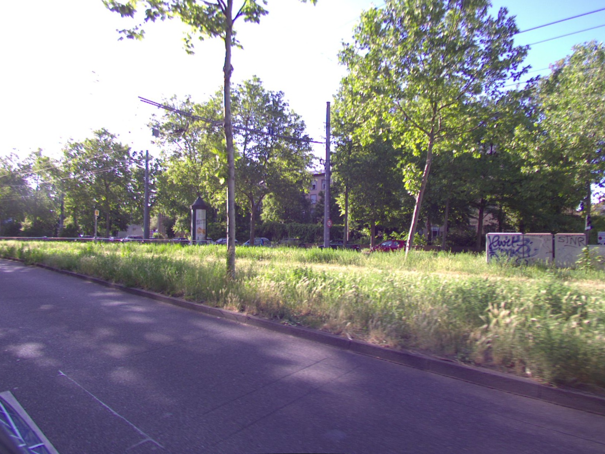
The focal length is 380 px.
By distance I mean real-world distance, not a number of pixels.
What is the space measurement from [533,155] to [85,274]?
21.2 metres

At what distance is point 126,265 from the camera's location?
9686mm

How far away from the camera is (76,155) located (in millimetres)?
52628

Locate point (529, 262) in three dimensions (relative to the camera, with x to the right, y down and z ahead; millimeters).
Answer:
(7532, 1150, 12445)

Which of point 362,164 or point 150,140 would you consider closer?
point 362,164

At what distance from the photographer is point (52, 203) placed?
71.9 m

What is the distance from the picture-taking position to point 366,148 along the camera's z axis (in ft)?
108

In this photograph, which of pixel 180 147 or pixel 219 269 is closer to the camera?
pixel 219 269

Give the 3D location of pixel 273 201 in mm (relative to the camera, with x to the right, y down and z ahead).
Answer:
(-5872, -4875, 75512)

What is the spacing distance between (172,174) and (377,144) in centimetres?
2311

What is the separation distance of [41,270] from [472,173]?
78.1 feet

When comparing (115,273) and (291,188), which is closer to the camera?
(115,273)

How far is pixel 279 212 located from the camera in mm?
75029

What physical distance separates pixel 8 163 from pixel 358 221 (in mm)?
69392

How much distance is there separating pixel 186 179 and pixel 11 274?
34.6 meters

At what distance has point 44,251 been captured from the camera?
1609 centimetres

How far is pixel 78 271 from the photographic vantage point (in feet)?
36.5

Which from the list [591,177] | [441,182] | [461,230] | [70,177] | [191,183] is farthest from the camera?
[70,177]

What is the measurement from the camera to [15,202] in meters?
72.7

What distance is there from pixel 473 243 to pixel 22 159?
259ft

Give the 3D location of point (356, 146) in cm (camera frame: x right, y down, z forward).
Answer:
(451, -650, 3133)

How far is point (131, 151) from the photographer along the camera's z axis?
2193 inches

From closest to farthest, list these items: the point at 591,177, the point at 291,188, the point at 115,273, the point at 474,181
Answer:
the point at 115,273 → the point at 591,177 → the point at 474,181 → the point at 291,188
